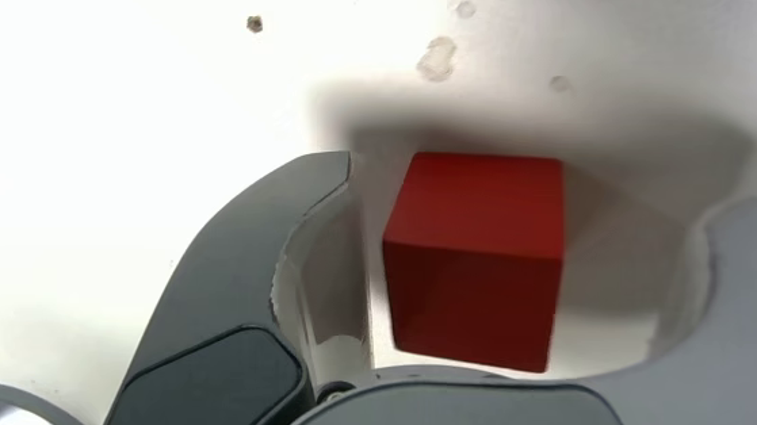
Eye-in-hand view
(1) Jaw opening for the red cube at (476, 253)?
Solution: roughly 0.038m
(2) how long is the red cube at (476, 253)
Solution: roughly 0.053m
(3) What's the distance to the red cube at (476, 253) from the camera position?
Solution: roughly 0.111m
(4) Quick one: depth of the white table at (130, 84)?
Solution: roughly 0.167m
